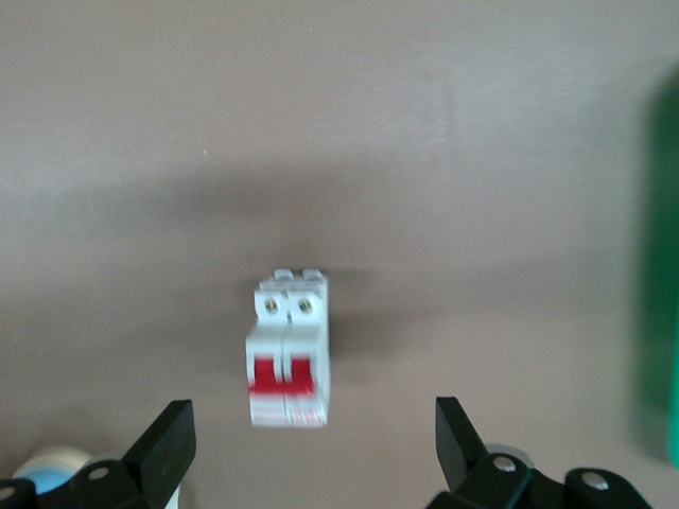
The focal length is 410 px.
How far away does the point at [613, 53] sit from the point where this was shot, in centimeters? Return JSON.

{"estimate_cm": 21.8}

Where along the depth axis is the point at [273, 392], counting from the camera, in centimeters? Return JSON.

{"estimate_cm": 19.4}

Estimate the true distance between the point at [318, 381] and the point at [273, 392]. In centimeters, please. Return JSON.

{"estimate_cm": 2.2}

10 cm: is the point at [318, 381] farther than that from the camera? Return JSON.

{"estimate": true}

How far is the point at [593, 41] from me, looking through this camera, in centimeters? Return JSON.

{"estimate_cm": 21.7}

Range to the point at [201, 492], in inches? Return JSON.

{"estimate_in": 11.5}

